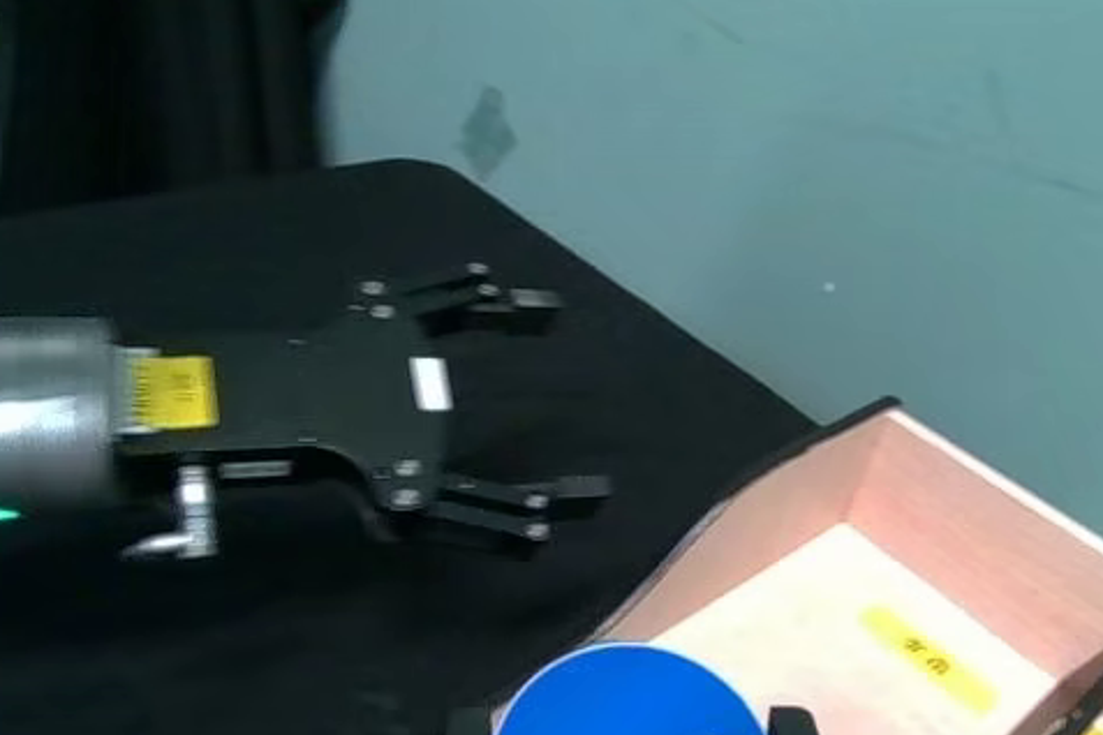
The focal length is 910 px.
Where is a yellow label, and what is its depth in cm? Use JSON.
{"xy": [169, 391], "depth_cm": 26.5}
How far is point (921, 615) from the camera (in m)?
0.317
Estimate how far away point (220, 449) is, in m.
0.262
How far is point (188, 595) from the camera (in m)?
0.386
